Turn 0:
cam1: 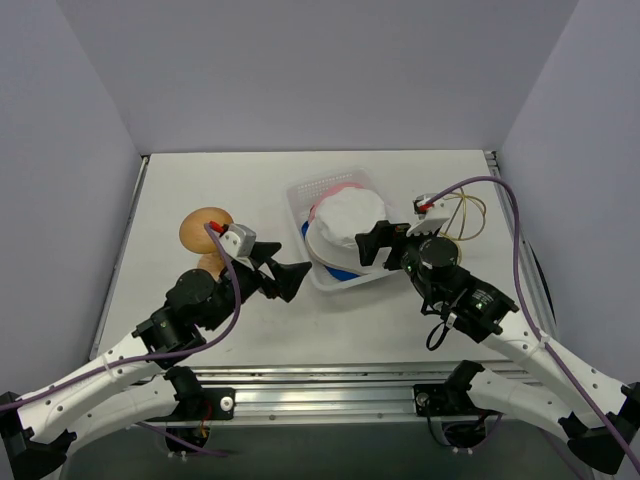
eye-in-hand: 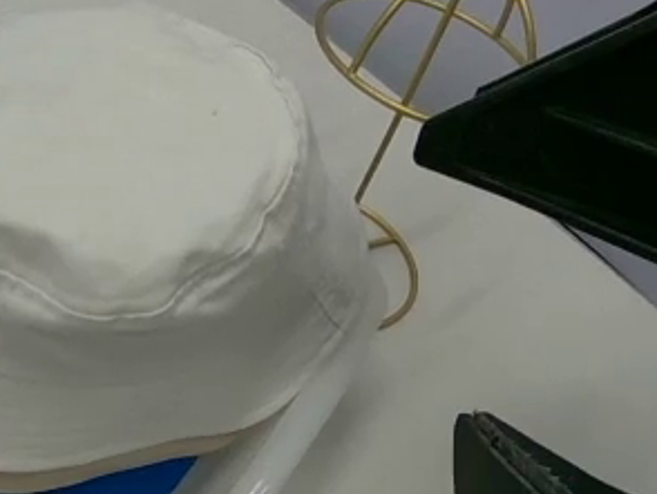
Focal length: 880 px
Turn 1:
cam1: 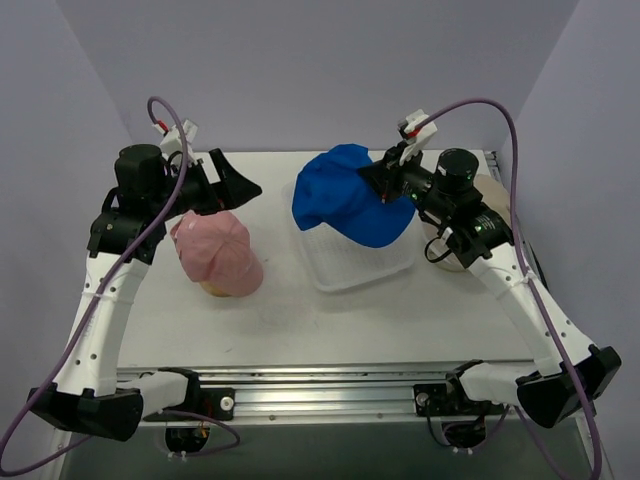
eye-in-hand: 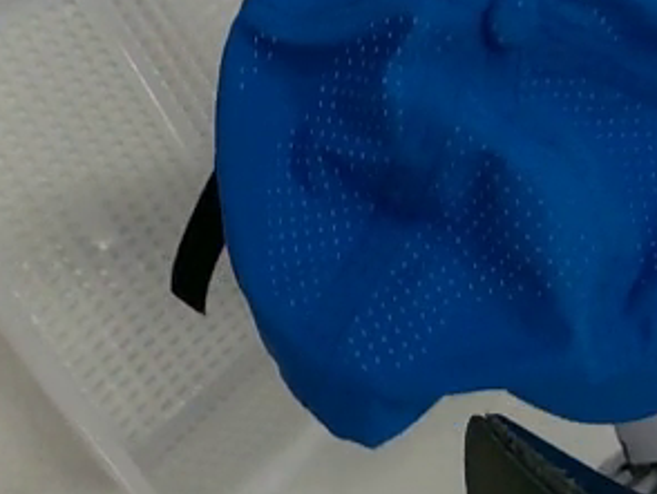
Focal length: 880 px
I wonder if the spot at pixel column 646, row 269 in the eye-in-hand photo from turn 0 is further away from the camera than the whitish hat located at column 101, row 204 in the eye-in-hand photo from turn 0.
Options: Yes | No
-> Yes
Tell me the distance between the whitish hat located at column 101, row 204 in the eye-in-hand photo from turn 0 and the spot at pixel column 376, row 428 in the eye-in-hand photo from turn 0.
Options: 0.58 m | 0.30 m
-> 0.30 m
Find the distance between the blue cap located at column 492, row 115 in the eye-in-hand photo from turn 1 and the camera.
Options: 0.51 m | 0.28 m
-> 0.28 m
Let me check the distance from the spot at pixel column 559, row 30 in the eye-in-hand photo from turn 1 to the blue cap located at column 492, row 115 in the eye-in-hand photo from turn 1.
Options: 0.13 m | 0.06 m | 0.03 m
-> 0.03 m
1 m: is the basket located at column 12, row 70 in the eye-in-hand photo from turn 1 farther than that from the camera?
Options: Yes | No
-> No
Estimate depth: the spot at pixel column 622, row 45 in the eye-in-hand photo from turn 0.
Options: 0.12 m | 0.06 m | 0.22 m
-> 0.22 m
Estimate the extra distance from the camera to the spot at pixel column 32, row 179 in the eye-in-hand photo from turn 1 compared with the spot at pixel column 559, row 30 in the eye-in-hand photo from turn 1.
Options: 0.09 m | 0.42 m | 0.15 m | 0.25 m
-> 0.25 m
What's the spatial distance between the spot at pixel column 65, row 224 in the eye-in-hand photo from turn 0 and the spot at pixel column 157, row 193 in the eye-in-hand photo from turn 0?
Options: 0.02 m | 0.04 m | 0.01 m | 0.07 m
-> 0.04 m
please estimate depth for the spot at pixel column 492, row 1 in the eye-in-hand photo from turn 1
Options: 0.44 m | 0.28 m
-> 0.28 m
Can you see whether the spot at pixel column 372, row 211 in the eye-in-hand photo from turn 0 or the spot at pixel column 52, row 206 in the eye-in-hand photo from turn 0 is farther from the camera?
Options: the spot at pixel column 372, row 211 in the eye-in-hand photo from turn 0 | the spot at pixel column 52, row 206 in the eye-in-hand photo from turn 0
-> the spot at pixel column 372, row 211 in the eye-in-hand photo from turn 0
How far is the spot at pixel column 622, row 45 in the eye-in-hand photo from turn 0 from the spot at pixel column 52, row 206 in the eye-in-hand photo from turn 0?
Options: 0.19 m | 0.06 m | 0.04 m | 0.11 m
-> 0.19 m
